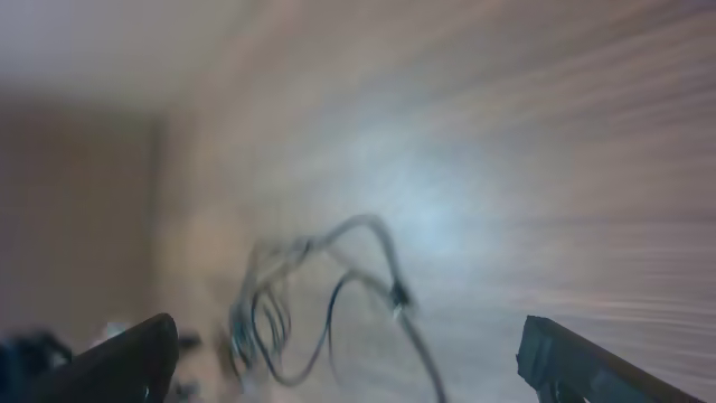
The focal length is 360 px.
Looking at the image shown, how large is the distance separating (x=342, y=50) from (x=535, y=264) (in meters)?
0.27

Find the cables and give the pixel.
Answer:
[331, 305]

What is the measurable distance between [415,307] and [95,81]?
774 millimetres

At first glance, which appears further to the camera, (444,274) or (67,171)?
(67,171)

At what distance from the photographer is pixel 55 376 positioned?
0.06 metres

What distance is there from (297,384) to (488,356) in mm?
237

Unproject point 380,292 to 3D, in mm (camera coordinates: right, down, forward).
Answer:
(23, 79, 313)

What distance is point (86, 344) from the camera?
79.0 centimetres

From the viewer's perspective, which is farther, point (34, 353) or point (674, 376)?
point (34, 353)

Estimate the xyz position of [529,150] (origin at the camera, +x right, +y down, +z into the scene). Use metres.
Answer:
(0.111, -0.032, 0.228)

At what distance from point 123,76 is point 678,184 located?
2.751ft

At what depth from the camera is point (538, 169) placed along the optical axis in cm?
22.4

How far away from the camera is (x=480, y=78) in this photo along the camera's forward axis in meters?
0.26

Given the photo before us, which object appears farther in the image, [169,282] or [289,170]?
[169,282]

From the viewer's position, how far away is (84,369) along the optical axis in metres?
0.06

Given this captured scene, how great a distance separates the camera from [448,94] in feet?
0.90

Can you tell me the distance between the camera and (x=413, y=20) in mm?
304

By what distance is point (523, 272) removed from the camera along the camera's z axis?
227mm
